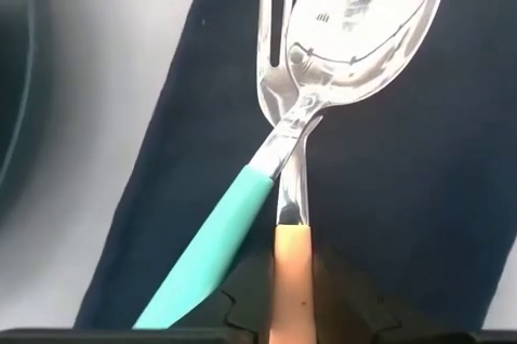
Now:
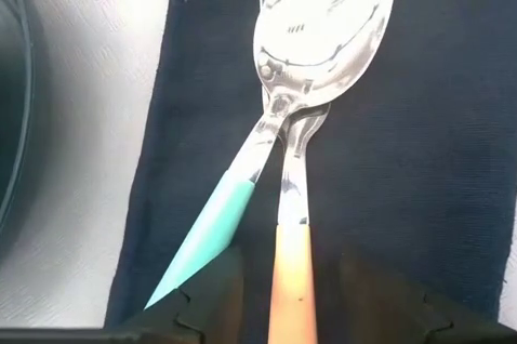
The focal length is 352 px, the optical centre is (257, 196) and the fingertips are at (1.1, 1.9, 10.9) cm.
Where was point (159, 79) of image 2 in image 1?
[167, 87]
